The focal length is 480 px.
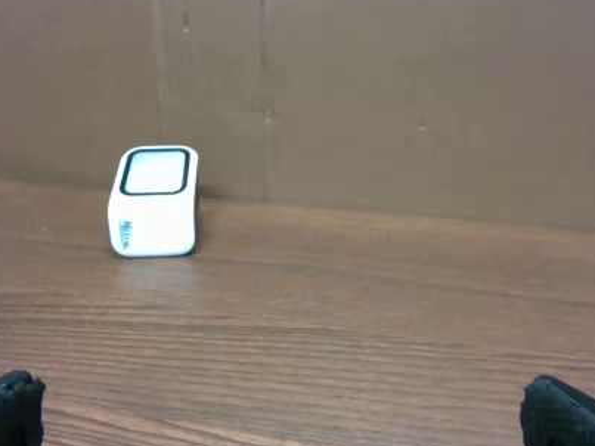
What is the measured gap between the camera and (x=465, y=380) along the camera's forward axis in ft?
1.166

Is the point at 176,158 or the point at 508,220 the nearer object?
the point at 176,158

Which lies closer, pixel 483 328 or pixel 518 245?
pixel 483 328

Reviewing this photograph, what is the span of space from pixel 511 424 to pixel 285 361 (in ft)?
0.537

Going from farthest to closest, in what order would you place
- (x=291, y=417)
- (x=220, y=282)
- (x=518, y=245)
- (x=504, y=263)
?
(x=518, y=245), (x=504, y=263), (x=220, y=282), (x=291, y=417)

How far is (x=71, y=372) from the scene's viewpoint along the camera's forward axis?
0.357m

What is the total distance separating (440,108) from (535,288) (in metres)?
0.225

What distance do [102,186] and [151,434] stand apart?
483 mm

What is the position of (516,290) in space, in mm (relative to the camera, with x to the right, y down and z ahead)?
(213, 66, 466)

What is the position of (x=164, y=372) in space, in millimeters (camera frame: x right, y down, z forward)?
(-100, 113, 359)

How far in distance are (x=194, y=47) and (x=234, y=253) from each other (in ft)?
0.867

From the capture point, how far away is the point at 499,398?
1.113ft

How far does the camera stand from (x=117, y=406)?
1.078 feet

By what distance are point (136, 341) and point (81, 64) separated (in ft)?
1.391

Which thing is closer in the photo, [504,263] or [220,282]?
[220,282]

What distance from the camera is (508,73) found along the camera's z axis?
1.717 feet

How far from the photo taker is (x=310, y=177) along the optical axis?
628 mm

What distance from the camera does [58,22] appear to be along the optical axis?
0.618 meters

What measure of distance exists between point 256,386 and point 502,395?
0.177m

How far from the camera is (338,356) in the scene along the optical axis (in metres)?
0.378

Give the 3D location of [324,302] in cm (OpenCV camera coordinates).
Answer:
(2.5, 7.3, 44.5)

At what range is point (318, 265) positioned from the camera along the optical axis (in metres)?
0.508

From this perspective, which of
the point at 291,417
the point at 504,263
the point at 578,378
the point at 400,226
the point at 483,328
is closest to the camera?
the point at 291,417
